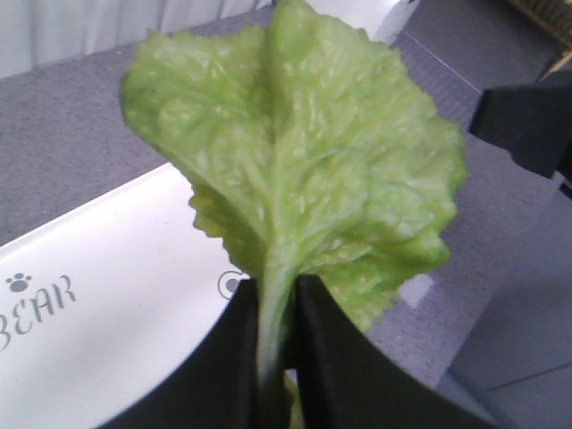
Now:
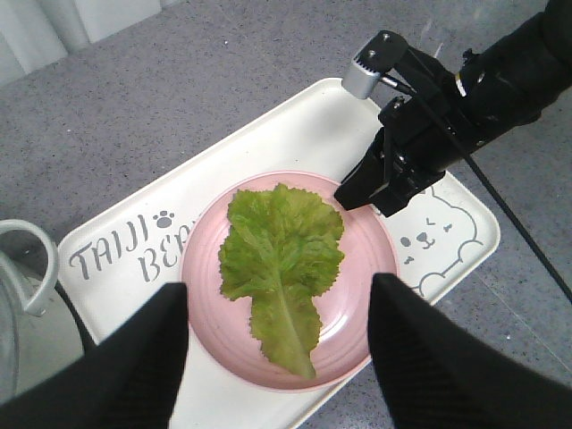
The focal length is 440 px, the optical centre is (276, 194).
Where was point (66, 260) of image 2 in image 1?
out of view
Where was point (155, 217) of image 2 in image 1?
[8, 280]
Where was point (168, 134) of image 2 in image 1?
[29, 193]
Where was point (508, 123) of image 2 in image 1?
moved
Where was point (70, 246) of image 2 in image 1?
out of view
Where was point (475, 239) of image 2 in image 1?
hidden
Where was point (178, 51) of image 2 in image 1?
[45, 111]
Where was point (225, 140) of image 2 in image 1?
[94, 203]
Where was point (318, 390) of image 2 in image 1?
out of view
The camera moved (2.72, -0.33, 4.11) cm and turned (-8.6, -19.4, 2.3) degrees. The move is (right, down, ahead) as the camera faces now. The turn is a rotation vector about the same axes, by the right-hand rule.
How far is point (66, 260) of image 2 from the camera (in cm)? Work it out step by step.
Match in image 1: out of view, so can't triangulate
Depth by eye ≈ 42.7 cm
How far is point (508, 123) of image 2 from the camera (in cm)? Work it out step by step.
Match in image 1: it moved, so can't triangulate
Depth by eye ≈ 30.2 cm
